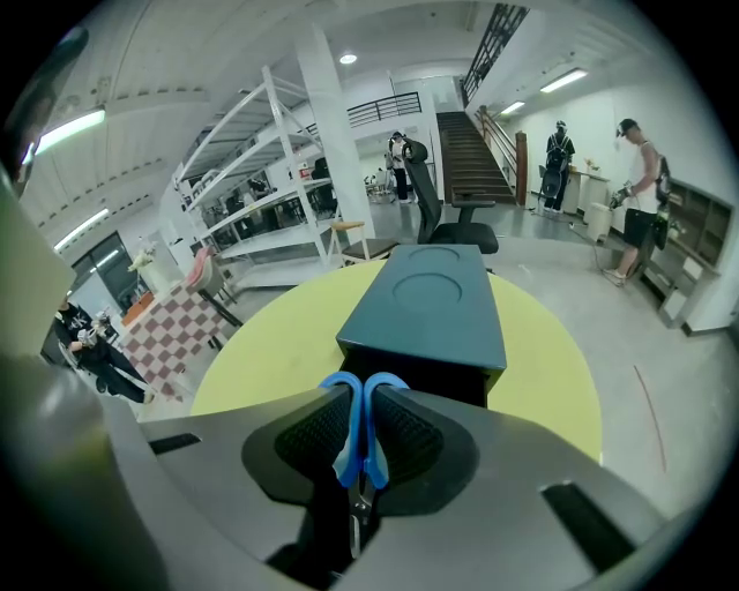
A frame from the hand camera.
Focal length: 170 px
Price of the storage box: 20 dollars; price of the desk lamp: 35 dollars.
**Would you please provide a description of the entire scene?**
The wide-angle view shows a gripper holding blue-handled scissors near a dark teal box on a round yellow table. Behind the table are a black office chair, white metal shelving and a dark staircase with railings. Several people are standing around the spacious white room, and a table with a checkered cloth is on the left.

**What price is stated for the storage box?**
20 dollars

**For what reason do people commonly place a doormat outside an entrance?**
People use a doormat to wipe dirt and moisture from their shoes before entering.

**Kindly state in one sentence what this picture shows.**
A gripper holds a pair of blue-handled scissors in front of a dark teal box on a round yellow table, with several people in the room beyond.

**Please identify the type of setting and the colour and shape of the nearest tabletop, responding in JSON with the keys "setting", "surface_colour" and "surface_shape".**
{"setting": "large indoor room", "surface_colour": "yellow", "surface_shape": "round"}

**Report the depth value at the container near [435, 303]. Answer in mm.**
174 millimetres

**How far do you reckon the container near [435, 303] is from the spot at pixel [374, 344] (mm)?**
79 millimetres

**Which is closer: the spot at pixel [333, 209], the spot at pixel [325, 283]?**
the spot at pixel [325, 283]

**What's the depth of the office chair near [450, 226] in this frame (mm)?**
1217 millimetres

